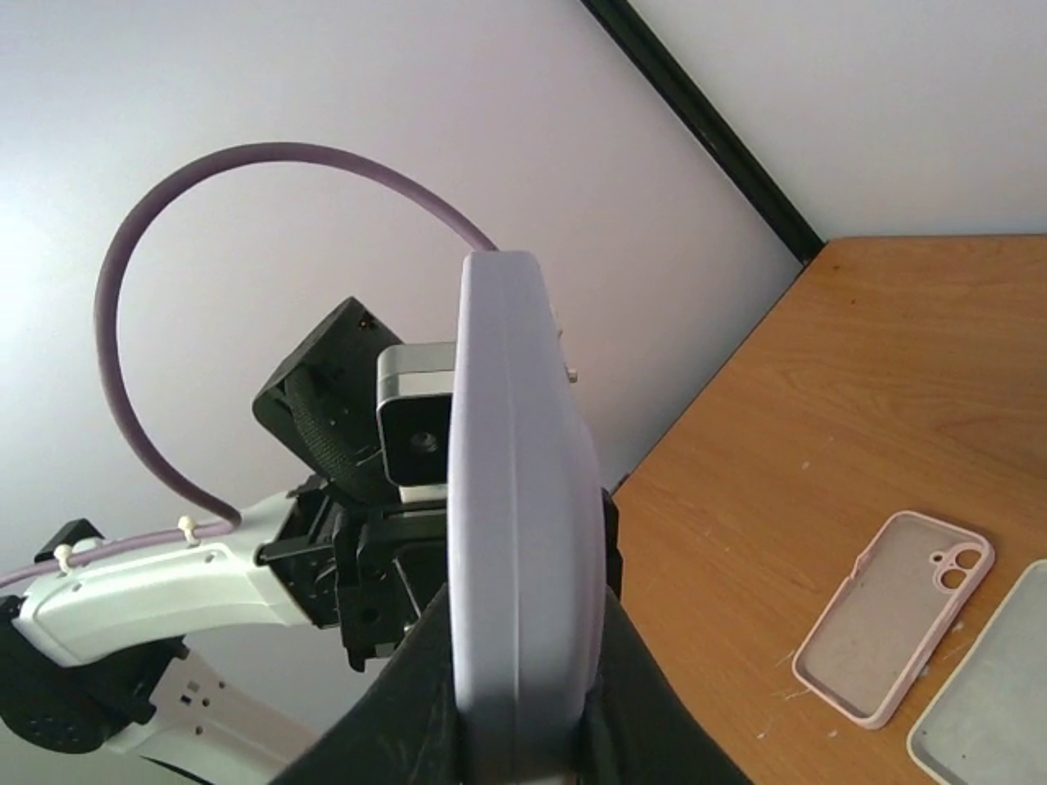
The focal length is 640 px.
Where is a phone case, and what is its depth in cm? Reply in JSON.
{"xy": [979, 731], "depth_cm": 36.5}
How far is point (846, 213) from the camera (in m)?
0.766
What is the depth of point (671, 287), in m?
0.852
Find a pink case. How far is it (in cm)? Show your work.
Position in the image: (889, 614)
Edge pixels: (830, 703), (949, 523)
Size in pixels = √((949 - 830)² + (703 - 523)²) = 216 px
True size ≈ 15.4 cm
Depth = focal length · true size / size in pixels = 640 · 15.4 / 216 = 45.6 cm
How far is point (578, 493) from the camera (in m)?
0.066
